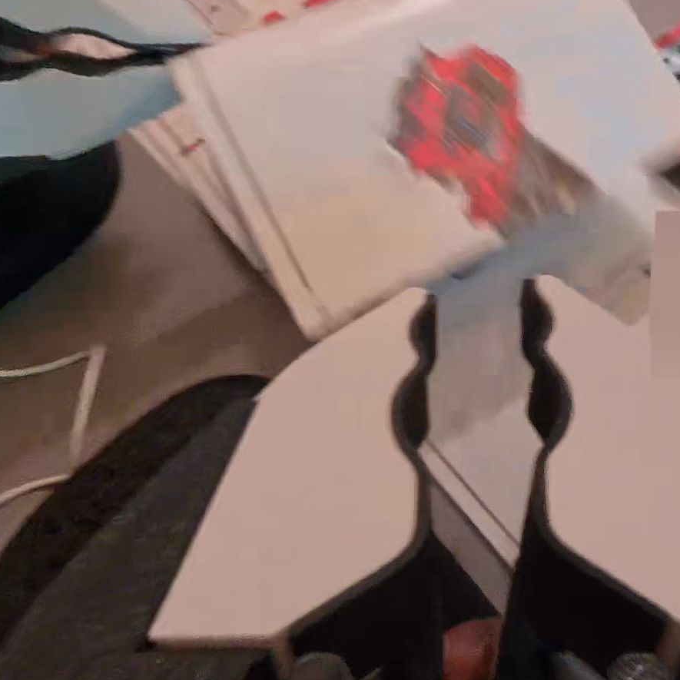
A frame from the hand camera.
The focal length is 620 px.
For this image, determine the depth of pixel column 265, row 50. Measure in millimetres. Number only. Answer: 180
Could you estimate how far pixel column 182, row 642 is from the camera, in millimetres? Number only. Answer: 68
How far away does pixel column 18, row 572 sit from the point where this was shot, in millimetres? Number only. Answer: 218
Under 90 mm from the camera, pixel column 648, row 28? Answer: nope
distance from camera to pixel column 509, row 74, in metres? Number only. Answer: 0.168
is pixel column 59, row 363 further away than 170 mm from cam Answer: yep
